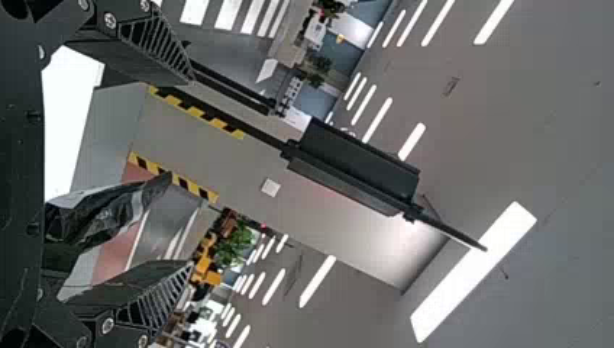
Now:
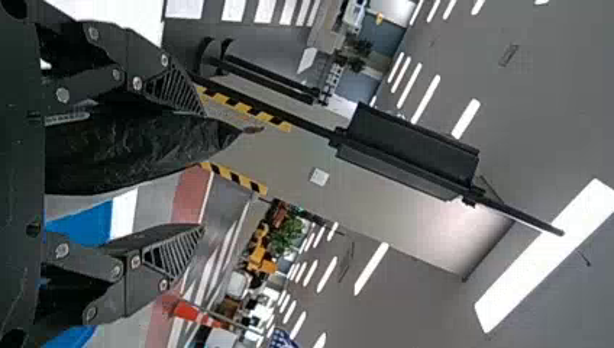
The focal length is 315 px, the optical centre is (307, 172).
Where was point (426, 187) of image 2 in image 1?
[371, 202]
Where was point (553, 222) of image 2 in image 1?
[480, 239]
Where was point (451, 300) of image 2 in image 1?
[390, 312]
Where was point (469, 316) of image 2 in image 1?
[406, 329]
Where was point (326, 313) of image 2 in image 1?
[272, 328]
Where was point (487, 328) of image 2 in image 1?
[420, 339]
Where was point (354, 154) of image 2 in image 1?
[305, 167]
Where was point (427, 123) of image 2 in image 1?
[378, 142]
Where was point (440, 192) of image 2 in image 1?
[384, 207]
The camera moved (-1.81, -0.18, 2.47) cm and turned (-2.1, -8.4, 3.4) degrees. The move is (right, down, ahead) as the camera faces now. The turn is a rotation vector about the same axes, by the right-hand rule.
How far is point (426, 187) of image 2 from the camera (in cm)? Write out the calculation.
Same point in image 1: (371, 202)
Lens distortion: small
With the camera's turn undone = (371, 202) rotated by (2.1, 8.4, -3.4) degrees = (422, 186)
Shift in x = 422 - 426 = -4 px, too small to triangulate
Estimated depth: about 170.6 cm
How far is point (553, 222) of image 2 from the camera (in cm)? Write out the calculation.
Same point in image 1: (480, 239)
Lens distortion: small
With the camera's turn undone = (480, 239) rotated by (2.1, 8.4, -3.4) degrees = (548, 220)
Shift in x = 548 - 553 = -5 px, too small to triangulate
Estimated depth: about 199.6 cm
